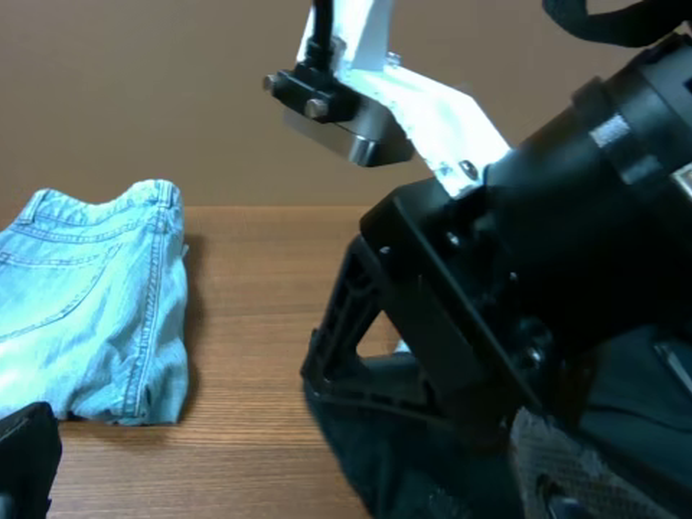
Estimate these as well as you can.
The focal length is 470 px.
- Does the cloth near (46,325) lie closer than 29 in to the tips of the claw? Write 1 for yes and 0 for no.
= 1
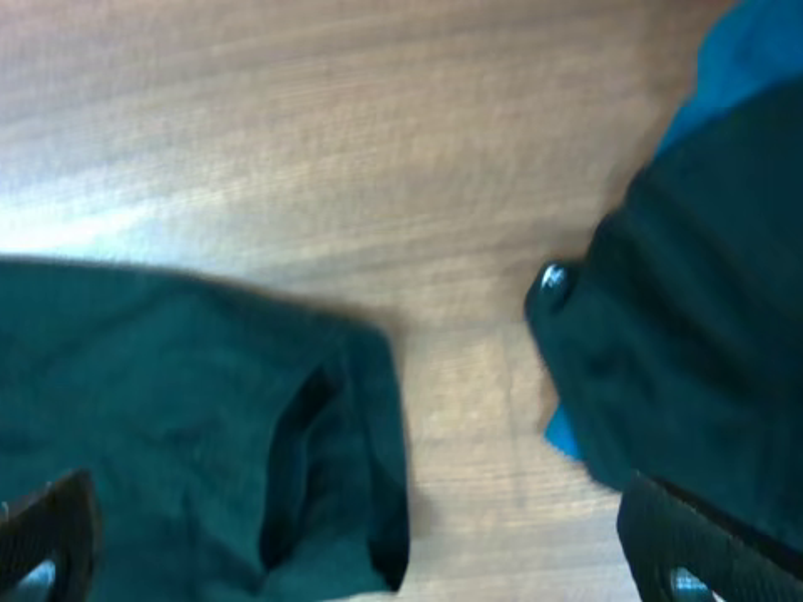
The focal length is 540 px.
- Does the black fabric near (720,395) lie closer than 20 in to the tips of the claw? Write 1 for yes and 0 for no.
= 1
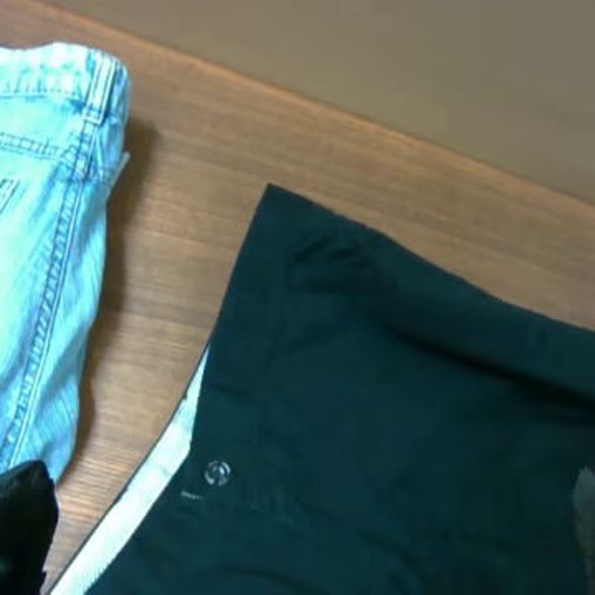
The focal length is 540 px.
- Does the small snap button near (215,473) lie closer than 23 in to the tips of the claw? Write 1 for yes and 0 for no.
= 1
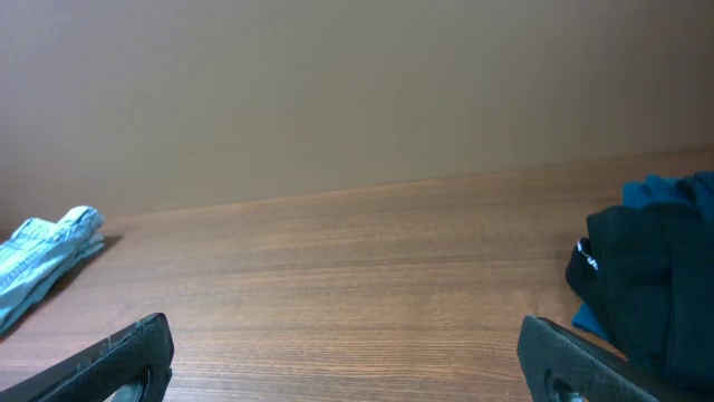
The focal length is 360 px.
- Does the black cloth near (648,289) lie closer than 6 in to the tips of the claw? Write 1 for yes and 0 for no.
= 0
